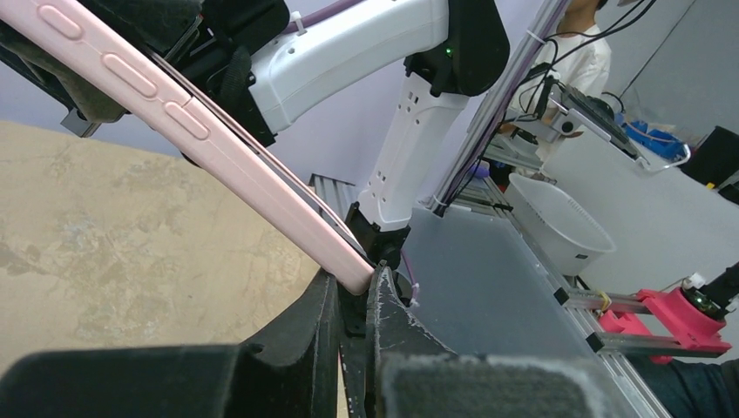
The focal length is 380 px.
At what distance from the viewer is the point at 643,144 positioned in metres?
2.517

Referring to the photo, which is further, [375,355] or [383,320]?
[383,320]

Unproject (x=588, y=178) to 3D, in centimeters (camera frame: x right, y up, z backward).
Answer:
(153.4, 24.0, -267.4)

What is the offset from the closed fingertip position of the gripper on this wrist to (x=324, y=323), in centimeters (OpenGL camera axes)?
(-0.4, -0.3, 5.7)

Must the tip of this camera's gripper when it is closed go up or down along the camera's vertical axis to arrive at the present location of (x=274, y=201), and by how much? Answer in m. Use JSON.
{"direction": "up", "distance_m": 0.027}

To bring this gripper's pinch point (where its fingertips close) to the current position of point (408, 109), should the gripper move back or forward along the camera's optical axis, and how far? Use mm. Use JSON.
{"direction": "forward", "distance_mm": 272}

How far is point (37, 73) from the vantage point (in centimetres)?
13.1

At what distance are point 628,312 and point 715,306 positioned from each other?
17.1cm

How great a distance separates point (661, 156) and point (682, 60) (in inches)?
28.19

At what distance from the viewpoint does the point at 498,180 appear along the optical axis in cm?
126.5

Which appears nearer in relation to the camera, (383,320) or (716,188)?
(383,320)

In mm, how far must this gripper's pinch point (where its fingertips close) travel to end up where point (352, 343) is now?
396

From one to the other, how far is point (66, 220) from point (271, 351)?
57.3 centimetres

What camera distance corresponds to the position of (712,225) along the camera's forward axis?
78.56 inches

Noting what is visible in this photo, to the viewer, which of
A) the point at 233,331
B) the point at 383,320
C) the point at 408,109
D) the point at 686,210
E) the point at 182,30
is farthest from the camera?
the point at 686,210

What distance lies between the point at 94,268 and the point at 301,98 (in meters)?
0.359

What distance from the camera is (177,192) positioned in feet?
2.018

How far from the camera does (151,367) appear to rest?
0.105 ft

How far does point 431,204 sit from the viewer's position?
89.9 cm

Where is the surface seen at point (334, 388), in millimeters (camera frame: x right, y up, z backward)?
(-13, -55, -117)

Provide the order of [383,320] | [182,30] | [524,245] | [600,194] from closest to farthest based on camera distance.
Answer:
[383,320] < [182,30] < [524,245] < [600,194]

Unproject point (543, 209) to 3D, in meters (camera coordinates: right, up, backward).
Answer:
(0.554, 0.009, -1.231)

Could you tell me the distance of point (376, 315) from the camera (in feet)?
0.308

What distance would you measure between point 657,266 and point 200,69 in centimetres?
262.7

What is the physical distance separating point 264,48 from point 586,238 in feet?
3.894

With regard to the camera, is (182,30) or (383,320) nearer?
(383,320)

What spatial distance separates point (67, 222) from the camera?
0.489 m
